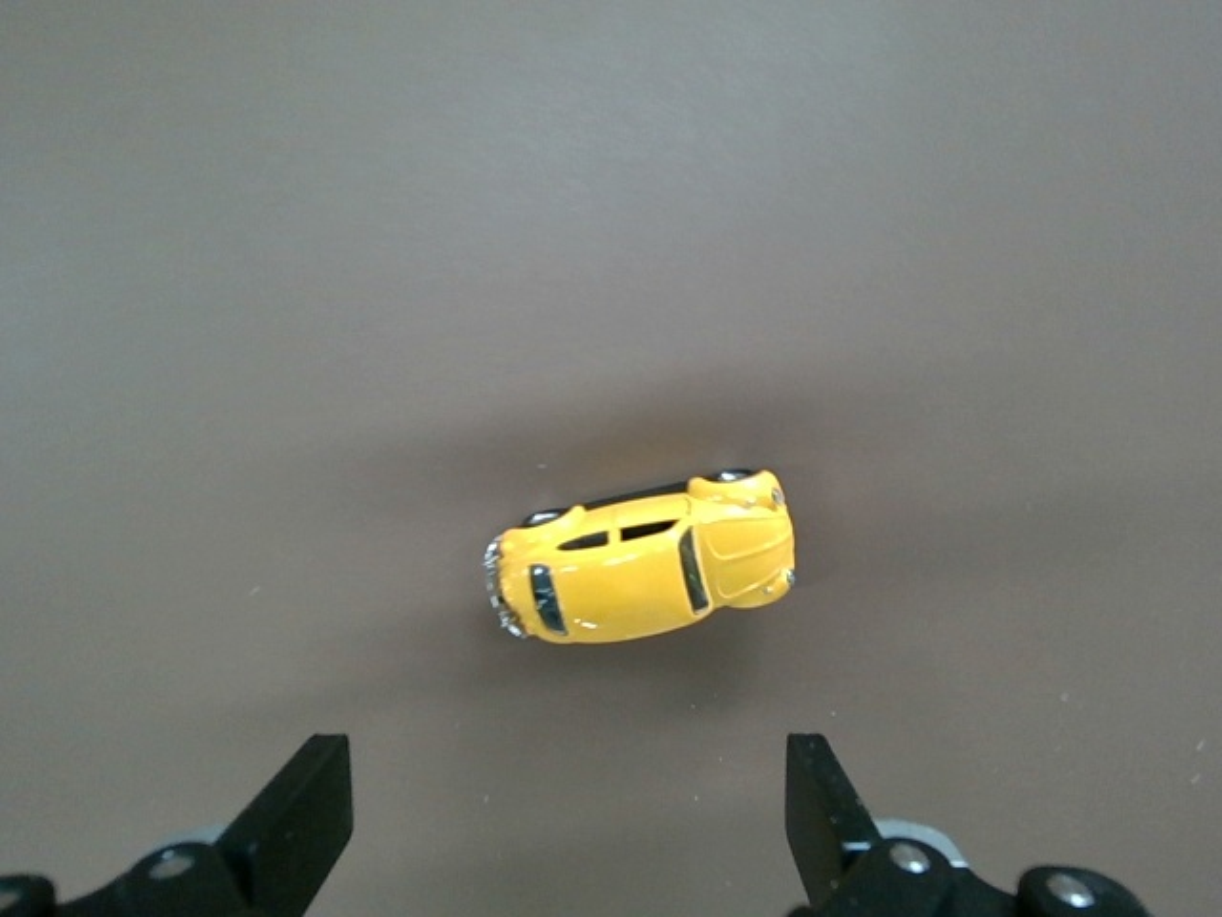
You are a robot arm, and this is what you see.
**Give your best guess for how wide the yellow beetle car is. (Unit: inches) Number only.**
1.9

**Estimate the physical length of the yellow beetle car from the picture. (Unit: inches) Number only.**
4.4

